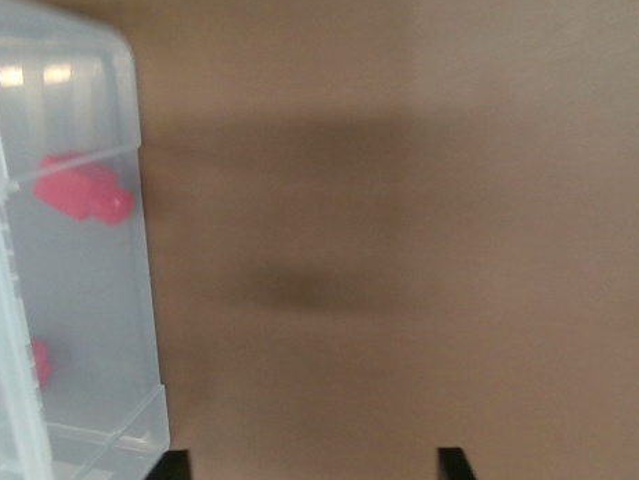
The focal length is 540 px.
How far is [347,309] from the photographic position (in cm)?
37.7

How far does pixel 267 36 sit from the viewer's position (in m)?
0.343

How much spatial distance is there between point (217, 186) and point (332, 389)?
170mm

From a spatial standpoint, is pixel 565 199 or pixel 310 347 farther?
pixel 310 347

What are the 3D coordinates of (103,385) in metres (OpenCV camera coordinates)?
(-0.150, 0.101, 0.373)

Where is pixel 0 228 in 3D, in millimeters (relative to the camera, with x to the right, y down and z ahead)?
(-114, -4, 198)

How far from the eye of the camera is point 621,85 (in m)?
0.296

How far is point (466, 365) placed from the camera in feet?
1.194

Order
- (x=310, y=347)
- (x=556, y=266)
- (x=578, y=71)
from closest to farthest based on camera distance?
(x=578, y=71), (x=556, y=266), (x=310, y=347)

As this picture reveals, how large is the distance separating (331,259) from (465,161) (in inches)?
4.36

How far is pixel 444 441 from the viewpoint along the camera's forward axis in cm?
38.4

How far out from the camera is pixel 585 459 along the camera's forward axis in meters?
0.358

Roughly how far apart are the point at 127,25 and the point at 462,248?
26.3 cm

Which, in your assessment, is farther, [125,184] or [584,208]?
[125,184]

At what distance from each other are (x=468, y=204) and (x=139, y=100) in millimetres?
231

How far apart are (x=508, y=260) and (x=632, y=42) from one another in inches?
5.56

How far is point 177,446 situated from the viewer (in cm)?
45.0

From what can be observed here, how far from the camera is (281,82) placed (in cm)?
34.8

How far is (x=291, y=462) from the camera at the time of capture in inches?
16.73

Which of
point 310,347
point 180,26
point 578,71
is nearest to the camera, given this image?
point 578,71

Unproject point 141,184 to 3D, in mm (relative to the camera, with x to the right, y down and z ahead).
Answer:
(-127, -39, 393)

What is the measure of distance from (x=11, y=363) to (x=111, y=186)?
0.169 metres

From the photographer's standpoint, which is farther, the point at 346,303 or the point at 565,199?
the point at 346,303
